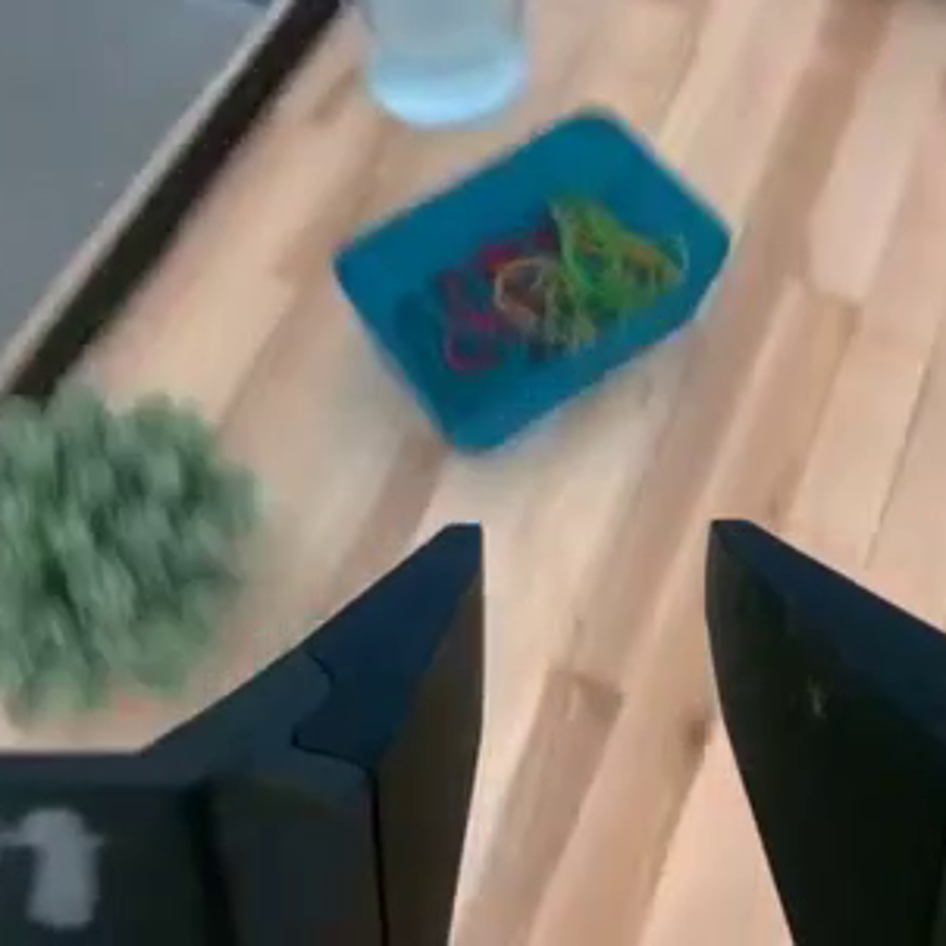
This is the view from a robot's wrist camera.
The horizontal direction the teal bin located at <396, 289> must move in the image to reach the spiky green plant is left.
Pushing the teal bin located at <396, 289> to the spiky green plant moves it, in depth from the camera, closer
In image terms, the vertical direction the teal bin located at <396, 289> must move to reach the spiky green plant is down.
